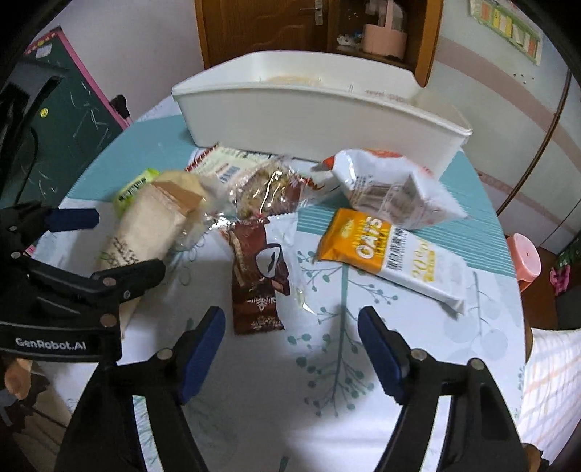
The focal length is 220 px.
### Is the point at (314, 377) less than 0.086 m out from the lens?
Nope

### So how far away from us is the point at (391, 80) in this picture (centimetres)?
27.0 cm

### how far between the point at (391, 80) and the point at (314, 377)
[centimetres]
42.9 cm

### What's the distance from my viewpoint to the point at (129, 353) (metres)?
0.121 m

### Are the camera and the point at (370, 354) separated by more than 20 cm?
Nope

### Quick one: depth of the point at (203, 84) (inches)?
8.5 in

